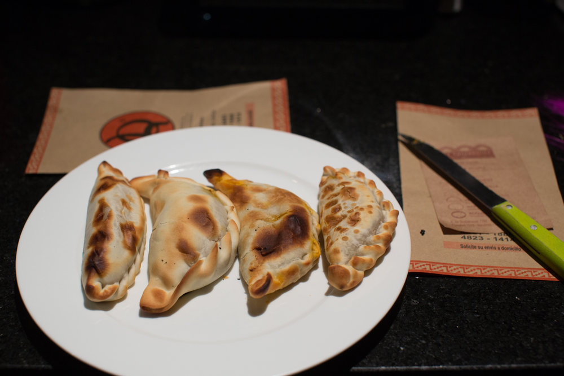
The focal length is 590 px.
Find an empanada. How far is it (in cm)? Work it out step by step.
Pixel: (185, 238)
Endpoints: (172, 305), (191, 179)
Size in the image = sqrt((191 - 172)^2 + (305 - 179)^2) = 127 px
Physical size ≈ 8.8 cm
Depth = focal length * physical size / size in the image = 590 * 8.8 / 127 = 40.9 cm
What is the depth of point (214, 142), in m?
0.509
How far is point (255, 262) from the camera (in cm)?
39.5
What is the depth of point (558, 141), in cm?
55.5
